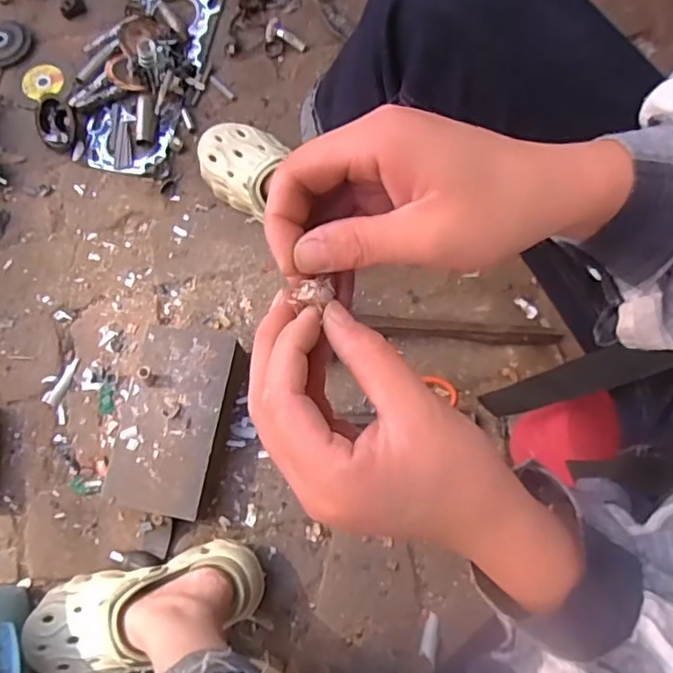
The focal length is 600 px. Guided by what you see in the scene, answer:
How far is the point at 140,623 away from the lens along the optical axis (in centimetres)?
59.7

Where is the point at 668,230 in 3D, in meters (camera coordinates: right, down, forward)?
(0.149, -0.048, 0.271)

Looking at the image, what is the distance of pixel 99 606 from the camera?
25.29 inches

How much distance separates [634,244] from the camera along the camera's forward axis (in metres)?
0.279

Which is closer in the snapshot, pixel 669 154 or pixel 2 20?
pixel 669 154

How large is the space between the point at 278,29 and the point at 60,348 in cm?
55.0

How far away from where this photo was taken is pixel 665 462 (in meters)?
0.411

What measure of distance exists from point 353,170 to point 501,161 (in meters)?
0.060

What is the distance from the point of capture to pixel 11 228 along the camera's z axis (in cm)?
81.7

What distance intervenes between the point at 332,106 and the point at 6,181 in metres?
0.537

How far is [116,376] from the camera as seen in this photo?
2.556 ft

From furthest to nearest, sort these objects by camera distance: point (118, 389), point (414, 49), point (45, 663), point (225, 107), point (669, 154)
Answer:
1. point (225, 107)
2. point (118, 389)
3. point (45, 663)
4. point (414, 49)
5. point (669, 154)

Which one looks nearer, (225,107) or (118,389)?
(118,389)

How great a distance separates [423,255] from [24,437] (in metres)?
0.697

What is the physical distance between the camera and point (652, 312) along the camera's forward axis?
0.974 feet

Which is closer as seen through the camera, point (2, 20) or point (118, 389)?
point (118, 389)

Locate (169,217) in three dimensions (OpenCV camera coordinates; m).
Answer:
(-0.235, -0.168, 0.833)

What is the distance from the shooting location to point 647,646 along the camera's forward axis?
0.264 m

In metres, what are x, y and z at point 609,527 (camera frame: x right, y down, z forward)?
(0.129, 0.090, 0.290)

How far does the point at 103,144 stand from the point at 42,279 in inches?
8.43

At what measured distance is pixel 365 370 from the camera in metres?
0.247

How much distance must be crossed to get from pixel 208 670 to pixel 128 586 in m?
0.187

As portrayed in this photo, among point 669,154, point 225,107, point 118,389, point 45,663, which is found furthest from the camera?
point 225,107
